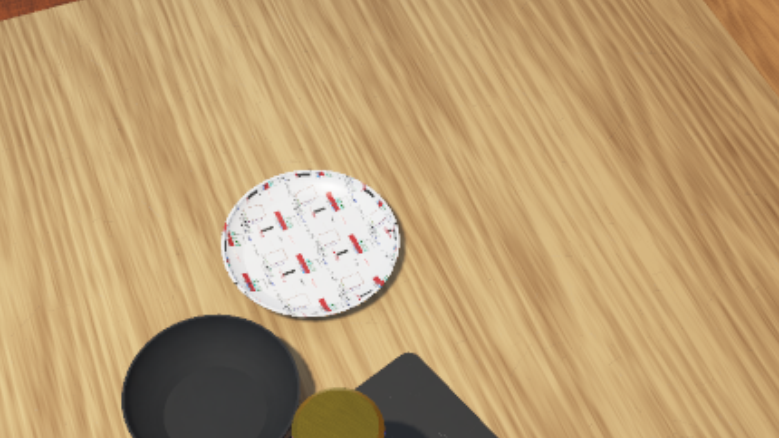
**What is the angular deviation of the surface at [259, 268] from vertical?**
approximately 90 degrees

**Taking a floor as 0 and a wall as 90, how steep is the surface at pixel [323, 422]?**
approximately 0 degrees

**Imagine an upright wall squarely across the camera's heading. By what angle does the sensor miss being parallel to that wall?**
approximately 55 degrees

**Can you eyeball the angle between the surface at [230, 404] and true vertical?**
approximately 90 degrees

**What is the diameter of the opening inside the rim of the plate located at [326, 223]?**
approximately 0.15 m

